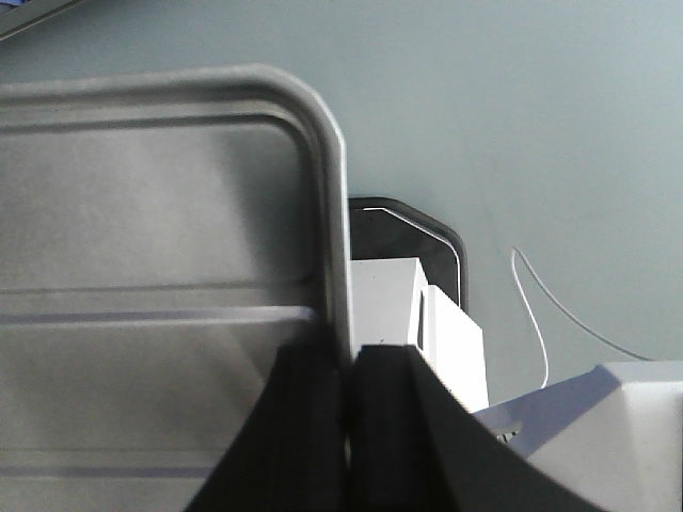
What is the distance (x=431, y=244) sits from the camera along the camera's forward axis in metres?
1.091

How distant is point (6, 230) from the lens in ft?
0.381

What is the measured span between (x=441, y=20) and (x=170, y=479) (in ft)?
2.958

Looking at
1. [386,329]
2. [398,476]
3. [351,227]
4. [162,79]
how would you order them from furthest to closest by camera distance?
[351,227] → [386,329] → [162,79] → [398,476]

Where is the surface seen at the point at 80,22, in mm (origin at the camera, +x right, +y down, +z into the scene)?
(-633, -524, 1292)

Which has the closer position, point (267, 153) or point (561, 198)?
point (267, 153)

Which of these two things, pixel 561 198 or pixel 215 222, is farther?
pixel 561 198

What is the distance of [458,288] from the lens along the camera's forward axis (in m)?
1.136

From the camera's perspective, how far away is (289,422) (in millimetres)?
85

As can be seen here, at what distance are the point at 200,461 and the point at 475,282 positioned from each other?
1.007m

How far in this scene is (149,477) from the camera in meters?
0.137

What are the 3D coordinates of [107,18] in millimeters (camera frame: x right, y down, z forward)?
(-537, -505, 1223)

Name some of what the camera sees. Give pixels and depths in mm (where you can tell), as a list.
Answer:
- tray [159, 203]: 115 mm
- thin white cable [536, 320]

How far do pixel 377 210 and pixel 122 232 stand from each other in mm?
1006

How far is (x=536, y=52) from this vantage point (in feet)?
2.941

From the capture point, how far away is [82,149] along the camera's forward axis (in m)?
0.118

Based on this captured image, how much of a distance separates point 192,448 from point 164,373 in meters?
0.024

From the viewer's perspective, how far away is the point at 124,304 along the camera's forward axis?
0.402 feet
